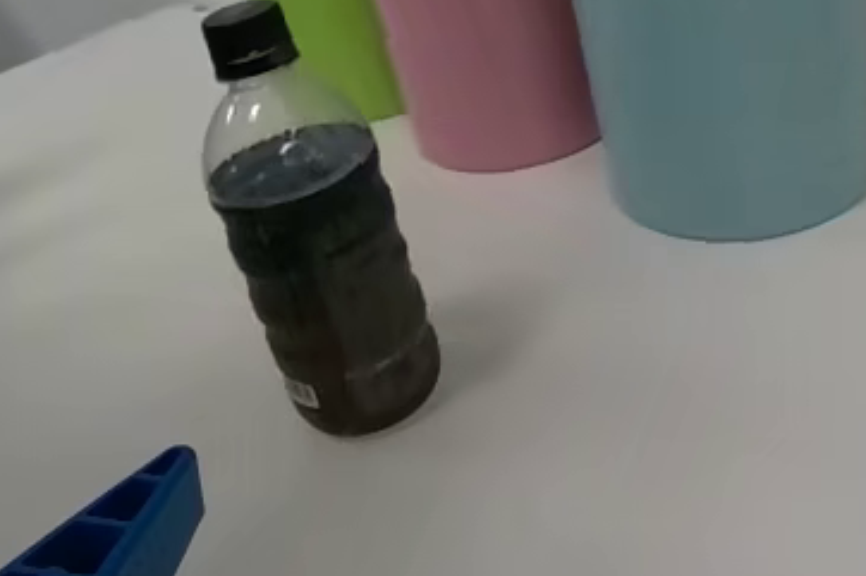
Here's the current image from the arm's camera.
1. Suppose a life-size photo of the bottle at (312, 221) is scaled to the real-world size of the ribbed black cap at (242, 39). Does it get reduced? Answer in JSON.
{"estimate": "yes"}
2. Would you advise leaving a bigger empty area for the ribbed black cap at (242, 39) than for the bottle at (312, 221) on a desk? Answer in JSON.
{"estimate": "no"}
